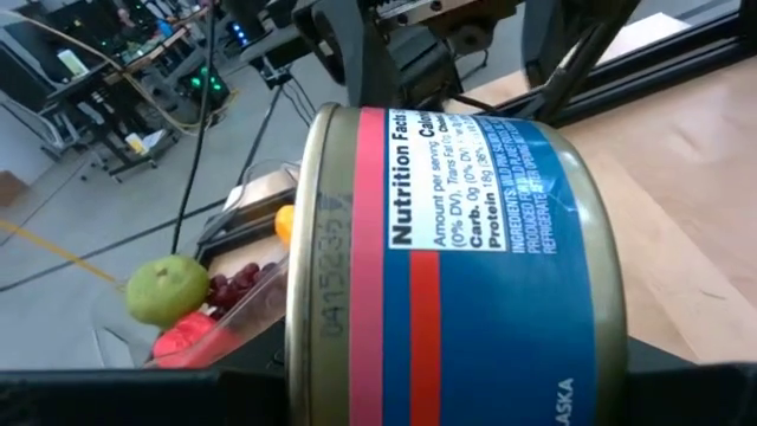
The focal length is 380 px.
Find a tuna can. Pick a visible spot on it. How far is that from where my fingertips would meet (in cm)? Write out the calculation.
Where the fingertips would meet: pixel (417, 284), depth ≈ 11.0 cm
Tuna can: pixel (455, 307), depth ≈ 5.1 cm
Ahead = object depth − fingertip depth = 5.1 − 11.0 = -5.9 cm
Right of the fingertips ≈ 0.0 cm
Down from the fingertips ≈ -0.7 cm
Straight-line distance = √(ahead² + right² + down²) = √((-5.9)² + 0.0² + (-0.7)²) = 5.9 cm
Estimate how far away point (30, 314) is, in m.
2.570
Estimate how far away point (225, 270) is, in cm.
52.9
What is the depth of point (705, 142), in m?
0.352
